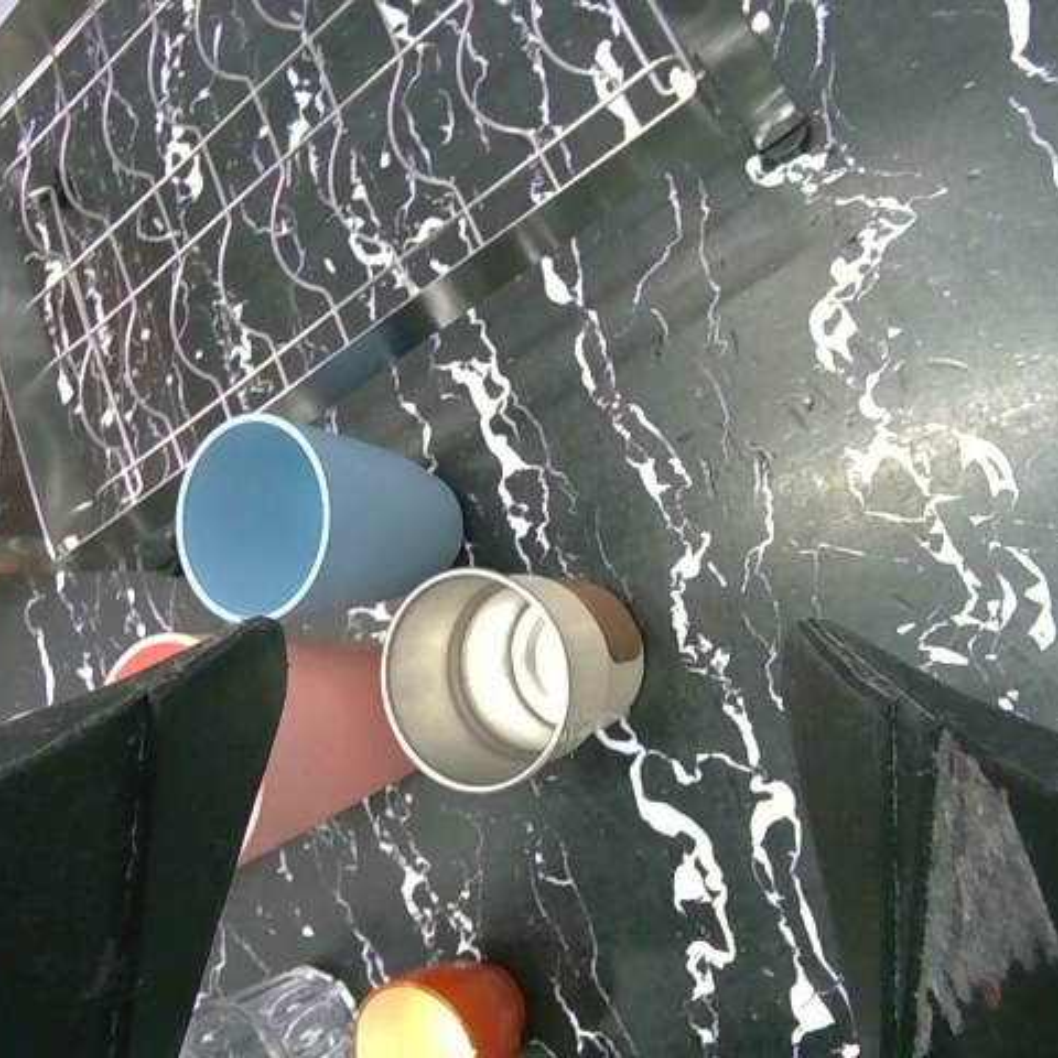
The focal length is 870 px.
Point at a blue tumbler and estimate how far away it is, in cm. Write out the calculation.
Location: (303, 519)
Edge pixels: (178, 523), (457, 500)
Apparent size = √((457 - 178)² + (523 - 500)²) = 280 px
Actual size ≈ 11.5 cm
Distance = focal length × actual size / apparent size = 870 × 11.5 / 280 = 35.7 cm
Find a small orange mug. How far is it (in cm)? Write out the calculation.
Location: (450, 1008)
Edge pixels: (360, 1009), (523, 1009)
Apparent size = 523 - 360 = 163 px
Actual size ≈ 6.8 cm
Distance = focal length × actual size / apparent size = 870 × 6.8 / 163 = 36.3 cm
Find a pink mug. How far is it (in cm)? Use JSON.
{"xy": [338, 754], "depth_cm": 31.5}
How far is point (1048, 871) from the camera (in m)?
0.07
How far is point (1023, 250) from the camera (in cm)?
30.1
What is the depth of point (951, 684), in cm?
30.8
